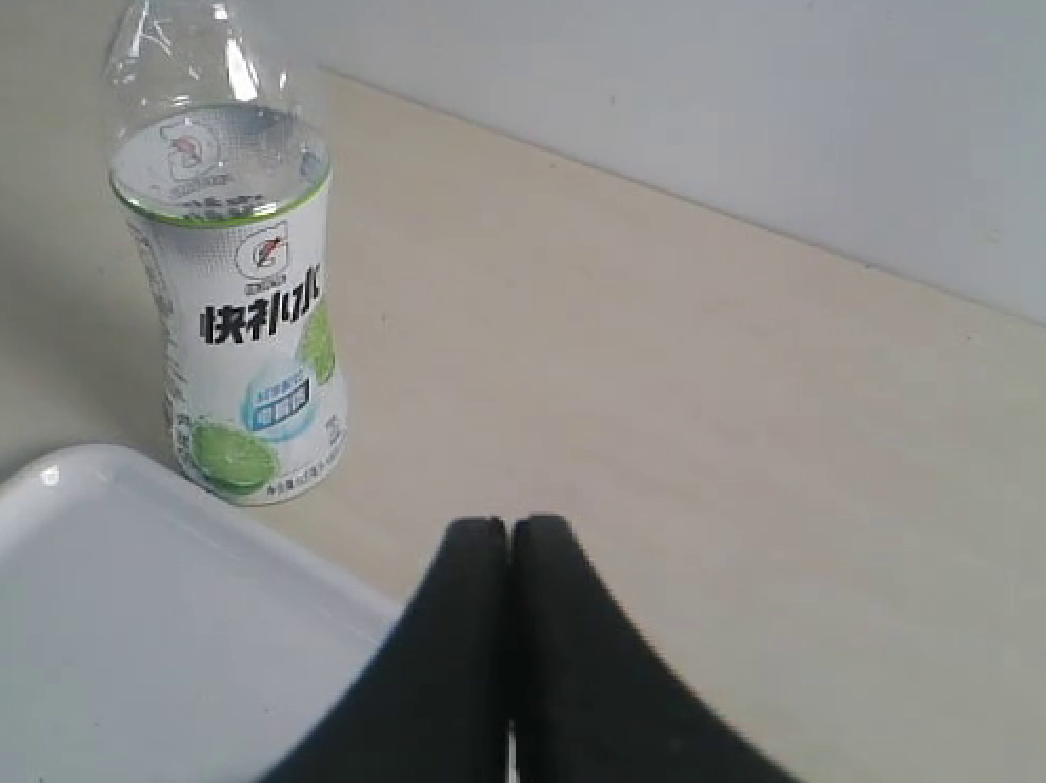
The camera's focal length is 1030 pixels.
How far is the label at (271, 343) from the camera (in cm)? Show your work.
True size ≈ 5.5 cm
Edges: (168, 362), (331, 333)
Size in the image = sqrt((331 - 168)^2 + (362 - 333)^2) = 166 px
Distance = focal length * true size / size in the image = 1030 * 5.5 / 166 = 34.1 cm
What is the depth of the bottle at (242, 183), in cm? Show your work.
True size ≈ 5.8 cm
Edges: (127, 210), (328, 164)
Size in the image = sqrt((328 - 127)^2 + (210 - 164)^2) = 206 px
Distance = focal length * true size / size in the image = 1030 * 5.8 / 206 = 29.0 cm
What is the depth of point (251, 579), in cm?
37.7
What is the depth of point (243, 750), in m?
0.332
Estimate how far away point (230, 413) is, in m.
0.360
